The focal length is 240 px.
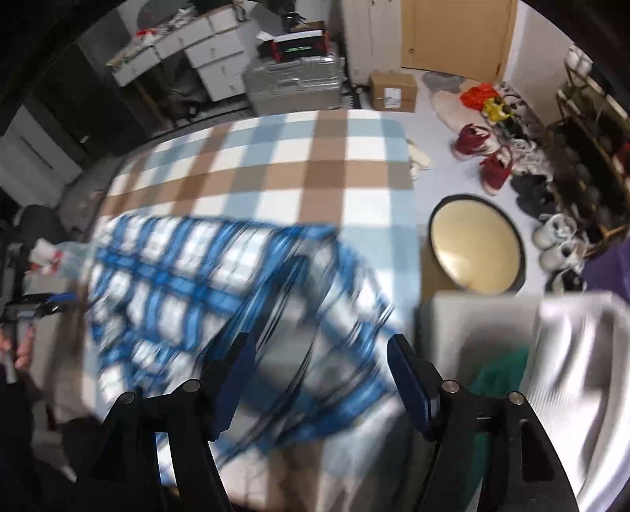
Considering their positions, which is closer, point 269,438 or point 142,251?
point 269,438

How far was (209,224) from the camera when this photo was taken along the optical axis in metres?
0.308

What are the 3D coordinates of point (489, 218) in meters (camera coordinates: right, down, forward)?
(0.394, -0.126, 0.467)

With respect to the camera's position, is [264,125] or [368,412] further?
[264,125]

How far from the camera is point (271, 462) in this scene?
0.686ft

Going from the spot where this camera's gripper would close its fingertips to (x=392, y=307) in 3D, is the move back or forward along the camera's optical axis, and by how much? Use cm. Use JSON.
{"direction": "forward", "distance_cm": 13.5}

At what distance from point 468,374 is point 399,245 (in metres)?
0.174

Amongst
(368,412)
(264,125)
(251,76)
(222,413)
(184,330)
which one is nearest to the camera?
(222,413)

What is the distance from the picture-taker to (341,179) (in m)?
0.351

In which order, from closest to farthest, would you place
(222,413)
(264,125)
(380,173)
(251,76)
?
(222,413) → (380,173) → (264,125) → (251,76)

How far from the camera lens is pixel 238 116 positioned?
1164 millimetres

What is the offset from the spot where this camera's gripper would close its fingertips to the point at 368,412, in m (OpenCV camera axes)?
(0.045, 0.101, 0.082)

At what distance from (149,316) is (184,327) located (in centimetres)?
6.9

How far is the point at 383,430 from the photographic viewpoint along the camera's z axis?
0.696 feet

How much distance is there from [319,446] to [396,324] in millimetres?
160

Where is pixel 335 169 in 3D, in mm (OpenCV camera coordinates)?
(22, -159, 359)

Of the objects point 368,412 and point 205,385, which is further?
point 368,412

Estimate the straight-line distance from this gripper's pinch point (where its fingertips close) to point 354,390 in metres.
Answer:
0.118

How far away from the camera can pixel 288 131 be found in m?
0.415

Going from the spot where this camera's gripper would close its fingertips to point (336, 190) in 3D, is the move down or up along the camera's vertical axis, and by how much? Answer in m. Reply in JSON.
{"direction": "up", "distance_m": 0.156}

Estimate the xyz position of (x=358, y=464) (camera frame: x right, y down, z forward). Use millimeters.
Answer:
(39, 205, 200)

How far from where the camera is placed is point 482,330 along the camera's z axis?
0.190m

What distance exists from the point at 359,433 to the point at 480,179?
0.999 metres

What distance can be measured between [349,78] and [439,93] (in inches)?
22.60

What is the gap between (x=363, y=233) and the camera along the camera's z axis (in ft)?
1.013

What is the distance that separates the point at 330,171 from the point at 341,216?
0.088 metres

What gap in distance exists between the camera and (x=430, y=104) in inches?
39.61
